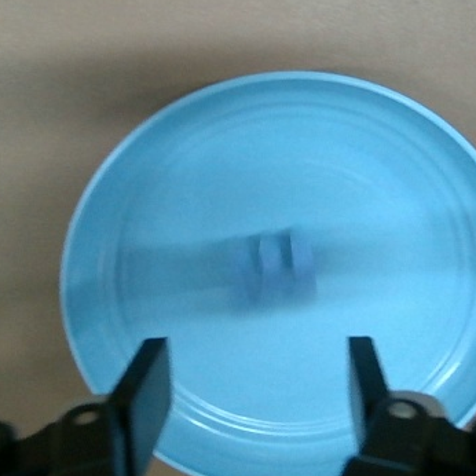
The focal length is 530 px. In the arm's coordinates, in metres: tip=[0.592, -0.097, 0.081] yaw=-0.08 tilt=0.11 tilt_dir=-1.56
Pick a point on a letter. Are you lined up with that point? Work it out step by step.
Letter: pixel (273, 271)
Spot straight below the gripper: (265, 262)
Offset right in the image ≈ 0.003 m
Offset up in the image ≈ -0.005 m
Image right, in the arm's axes = (cos(yaw), sin(yaw)) = (cos(-0.08), sin(-0.08)) = (0.997, -0.080)
Image up, in the arm's axes = (-sin(yaw), cos(yaw)) = (0.080, 0.997)
Move = offset right × image right + offset up × image up = 0.003 × (0.997, -0.080) + (-0.005) × (0.080, 0.997) = (0.003, -0.005) m
Target = tip + move = (0.592, -0.097) + (0.003, -0.005) = (0.595, -0.102) m
Distance to move = √(0.003² + (-0.005)²) = 0.006 m
Lined up (within 0.02 m)? 0.006 < 0.02, so yes
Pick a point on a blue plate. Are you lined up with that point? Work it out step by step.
Blue plate: pixel (427, 178)
Spot straight below the gripper: (265, 262)
Offset right in the image ≈ 0.070 m
Offset up in the image ≈ 0.038 m
Image right, in the arm's axes = (cos(yaw), sin(yaw)) = (cos(-0.08), sin(-0.08)) = (0.997, -0.080)
Image up, in the arm's axes = (-sin(yaw), cos(yaw)) = (0.080, 0.997)
Move = offset right × image right + offset up × image up = 0.070 × (0.997, -0.080) + 0.038 × (0.080, 0.997) = (0.073, 0.032) m
Target = tip + move = (0.592, -0.097) + (0.073, 0.032) = (0.665, -0.065) m
Distance to move = √(0.073² + 0.032²) = 0.080 m
Lined up (within 0.02 m)? 0.080 ≥ 0.02, so no
